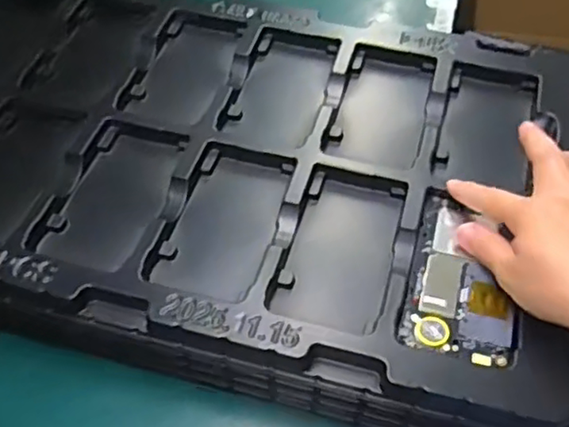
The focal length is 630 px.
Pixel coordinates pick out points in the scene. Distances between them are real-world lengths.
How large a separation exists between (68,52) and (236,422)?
0.341 meters

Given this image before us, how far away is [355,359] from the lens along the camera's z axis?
0.370 metres

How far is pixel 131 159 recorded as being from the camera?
1.619 feet

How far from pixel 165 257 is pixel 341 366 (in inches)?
5.53

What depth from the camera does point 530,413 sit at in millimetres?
351

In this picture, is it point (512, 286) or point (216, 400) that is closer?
point (512, 286)

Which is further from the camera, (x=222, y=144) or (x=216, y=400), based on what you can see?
(x=222, y=144)

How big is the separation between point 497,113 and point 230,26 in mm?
243

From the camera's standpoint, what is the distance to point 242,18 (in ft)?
1.877

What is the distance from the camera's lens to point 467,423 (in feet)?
1.194

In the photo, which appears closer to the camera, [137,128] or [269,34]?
[137,128]

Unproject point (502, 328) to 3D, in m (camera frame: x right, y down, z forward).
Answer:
(0.135, 0.072, 0.383)

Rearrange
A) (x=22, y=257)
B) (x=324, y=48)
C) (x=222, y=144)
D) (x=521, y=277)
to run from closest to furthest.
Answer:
(x=521, y=277), (x=22, y=257), (x=222, y=144), (x=324, y=48)

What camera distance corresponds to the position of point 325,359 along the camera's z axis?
1.236ft

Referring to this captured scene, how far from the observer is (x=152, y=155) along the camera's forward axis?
19.66 inches

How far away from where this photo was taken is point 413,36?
0.553 meters

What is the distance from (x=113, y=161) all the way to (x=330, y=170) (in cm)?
16.6

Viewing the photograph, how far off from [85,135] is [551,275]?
343mm

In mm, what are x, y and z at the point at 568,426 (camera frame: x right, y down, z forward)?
(164, 124, 352)

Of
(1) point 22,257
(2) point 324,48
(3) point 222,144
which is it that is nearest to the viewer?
(1) point 22,257

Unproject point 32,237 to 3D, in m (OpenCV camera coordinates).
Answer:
(-0.170, 0.017, 0.426)

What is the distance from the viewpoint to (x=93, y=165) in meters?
0.481

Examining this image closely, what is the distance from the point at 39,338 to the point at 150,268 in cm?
10.2
